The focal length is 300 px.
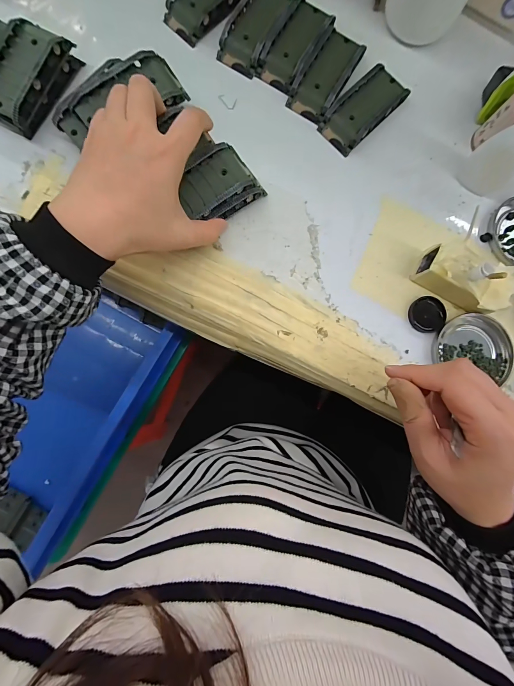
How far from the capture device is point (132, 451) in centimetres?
82.8

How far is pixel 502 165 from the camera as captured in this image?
28.6 centimetres

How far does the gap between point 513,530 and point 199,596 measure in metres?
0.227

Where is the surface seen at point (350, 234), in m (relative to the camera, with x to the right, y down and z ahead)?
(0.095, -0.110, 0.305)

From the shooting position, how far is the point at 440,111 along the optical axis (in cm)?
32.8

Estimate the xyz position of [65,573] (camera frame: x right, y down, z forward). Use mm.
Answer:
(-108, 129, 168)

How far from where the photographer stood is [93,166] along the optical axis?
200mm

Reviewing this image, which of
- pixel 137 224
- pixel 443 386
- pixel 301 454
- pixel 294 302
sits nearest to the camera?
pixel 443 386

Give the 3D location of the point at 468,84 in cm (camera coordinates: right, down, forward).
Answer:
(23.5, -28.7, 33.2)

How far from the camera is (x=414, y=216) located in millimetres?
313

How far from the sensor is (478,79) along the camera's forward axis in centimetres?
33.3

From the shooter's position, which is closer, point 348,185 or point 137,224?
point 137,224

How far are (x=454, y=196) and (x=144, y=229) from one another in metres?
0.317

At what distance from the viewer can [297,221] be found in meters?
0.302

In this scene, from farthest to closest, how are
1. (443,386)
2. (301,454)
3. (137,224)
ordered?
1. (301,454)
2. (137,224)
3. (443,386)

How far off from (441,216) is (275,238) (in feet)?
0.580

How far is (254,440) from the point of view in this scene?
1.147 feet

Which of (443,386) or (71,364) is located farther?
(71,364)

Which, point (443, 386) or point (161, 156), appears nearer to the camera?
point (443, 386)

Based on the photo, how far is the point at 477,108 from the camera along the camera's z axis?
328 mm

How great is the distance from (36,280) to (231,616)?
0.213 m

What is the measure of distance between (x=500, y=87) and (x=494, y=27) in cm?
11.2

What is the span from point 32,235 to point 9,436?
16.3 centimetres
